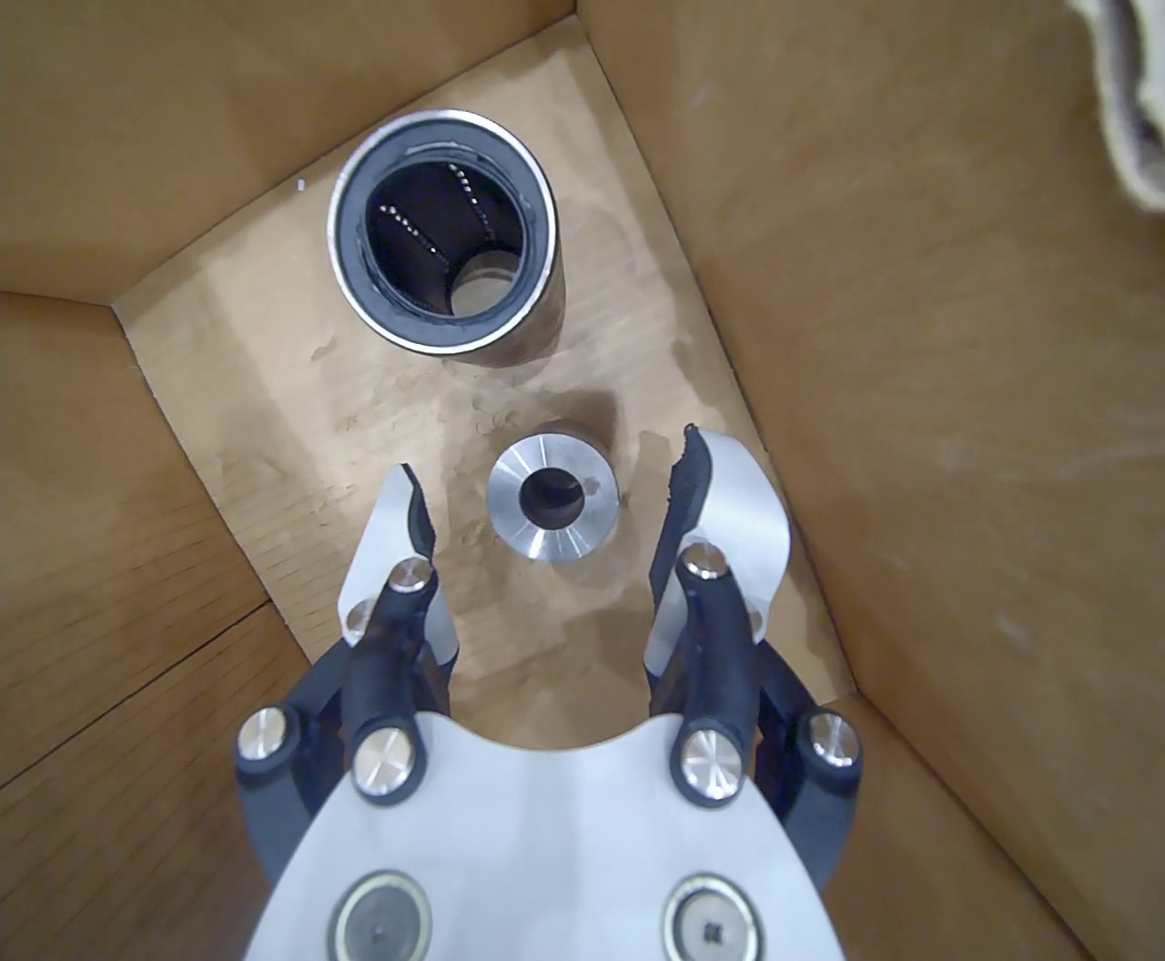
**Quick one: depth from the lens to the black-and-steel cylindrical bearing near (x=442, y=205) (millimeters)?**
109

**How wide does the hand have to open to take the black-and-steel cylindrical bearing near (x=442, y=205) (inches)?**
2.0

